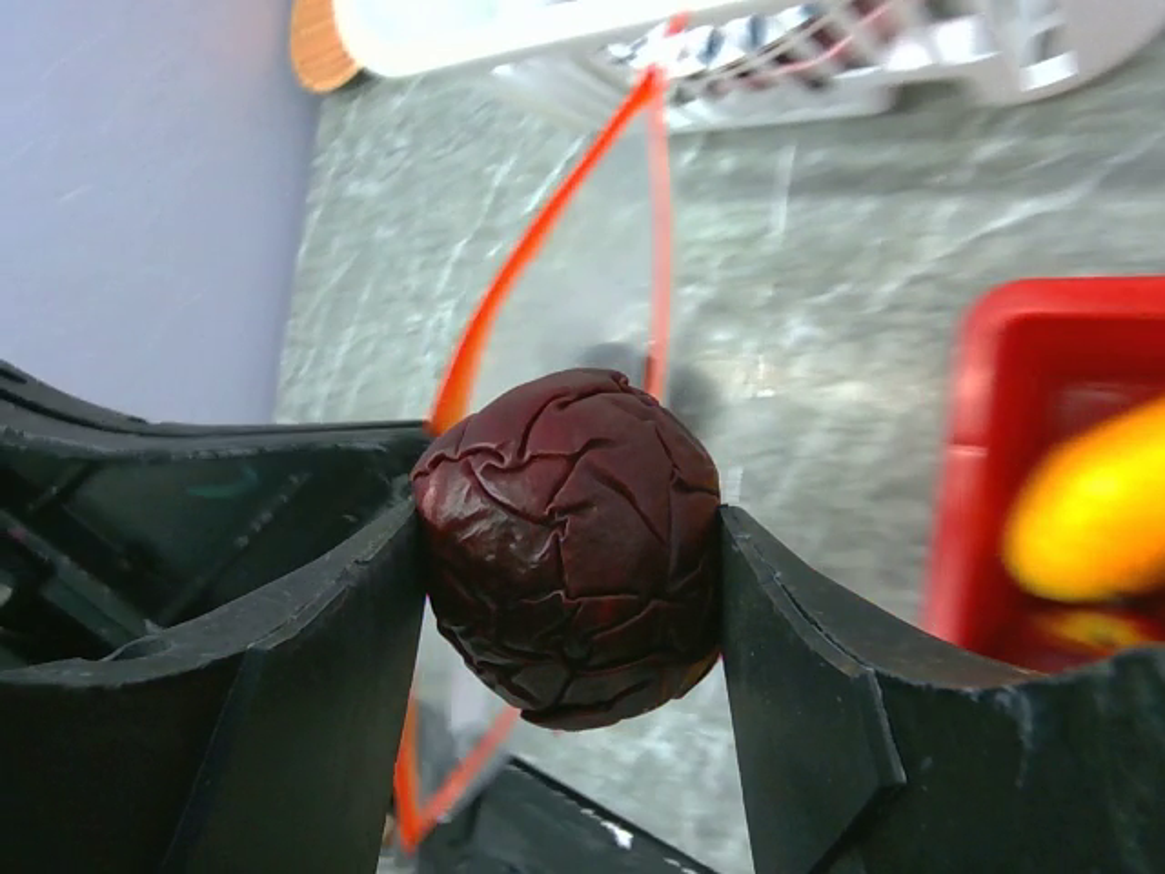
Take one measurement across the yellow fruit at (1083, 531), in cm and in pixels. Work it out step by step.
Actual size ~ 6.0 cm
Opposite edges: (1083, 434), (1083, 601)
Apparent size = 601 - 434 = 167 px
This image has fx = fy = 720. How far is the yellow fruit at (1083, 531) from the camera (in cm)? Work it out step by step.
Distance = focal length * actual size / apparent size = 720 * 6.0 / 167 = 25.9 cm
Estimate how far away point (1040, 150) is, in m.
0.312
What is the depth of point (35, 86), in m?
0.565
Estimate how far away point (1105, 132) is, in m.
0.298
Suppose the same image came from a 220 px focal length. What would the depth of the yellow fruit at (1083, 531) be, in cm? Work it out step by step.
Distance = focal length * actual size / apparent size = 220 * 6.0 / 167 = 7.9 cm
